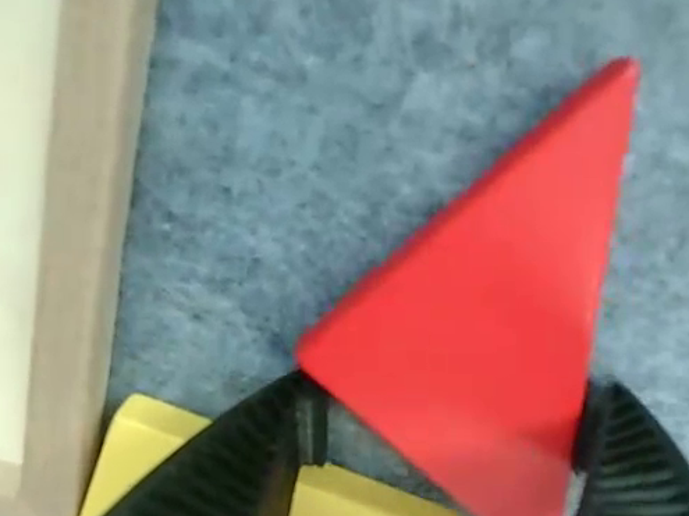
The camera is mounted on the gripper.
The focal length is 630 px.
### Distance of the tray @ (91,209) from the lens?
around 3.8 in

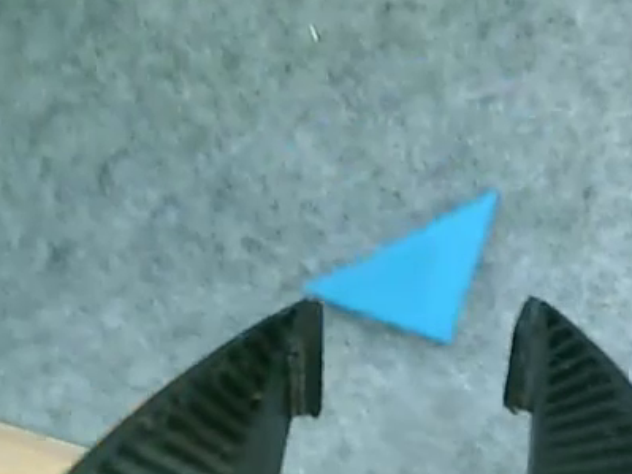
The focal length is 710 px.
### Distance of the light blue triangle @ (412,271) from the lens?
around 6.3 in

